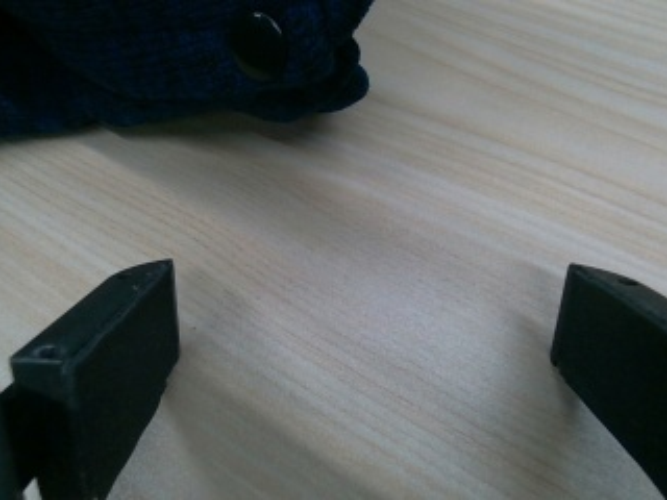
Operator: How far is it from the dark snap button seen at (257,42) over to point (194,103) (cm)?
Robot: 3.8 centimeters
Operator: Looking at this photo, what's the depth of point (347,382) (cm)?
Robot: 10.2 centimeters
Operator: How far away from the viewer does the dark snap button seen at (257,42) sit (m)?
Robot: 0.091 meters
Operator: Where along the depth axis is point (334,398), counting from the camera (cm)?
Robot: 10.0 centimeters
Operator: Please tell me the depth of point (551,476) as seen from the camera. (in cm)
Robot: 9.4 centimeters
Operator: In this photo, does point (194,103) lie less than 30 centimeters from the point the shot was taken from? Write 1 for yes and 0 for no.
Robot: 1
